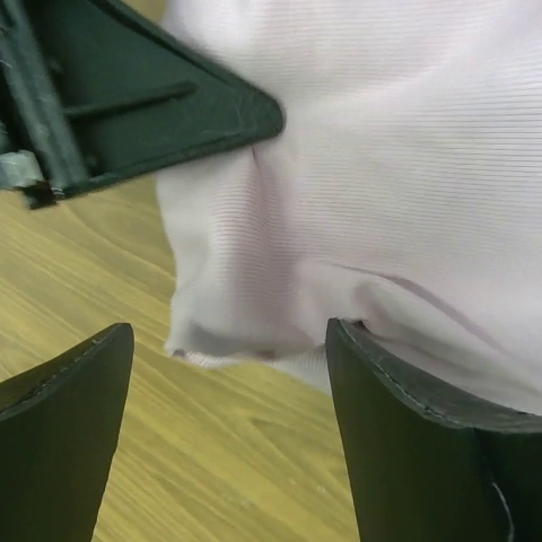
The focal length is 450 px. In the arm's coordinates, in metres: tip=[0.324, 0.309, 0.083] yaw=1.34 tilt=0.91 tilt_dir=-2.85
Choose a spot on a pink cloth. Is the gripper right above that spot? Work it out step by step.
Pink cloth: at (424, 203)
Going straight down, the gripper lands at: (296, 306)
Offset right in the image ≈ 0.051 m
Offset up in the image ≈ 0.042 m
Image right, in the arm's axes = (cos(yaw), sin(yaw)) = (cos(1.34), sin(1.34)) = (0.229, 0.973)
Image up, in the arm's axes = (-sin(yaw), cos(yaw)) = (-0.973, 0.229)
Move = offset right * image right + offset up * image up = 0.051 * (0.229, 0.973) + 0.042 * (-0.973, 0.229) = (-0.029, 0.059) m
Goal = tip + move = (0.324, 0.309) + (-0.029, 0.059) = (0.295, 0.368) m
Distance to move = sqrt((-0.029)^2 + 0.059^2) = 0.066 m
Lined up (within 0.02 m)? 0.066 >= 0.02, so no
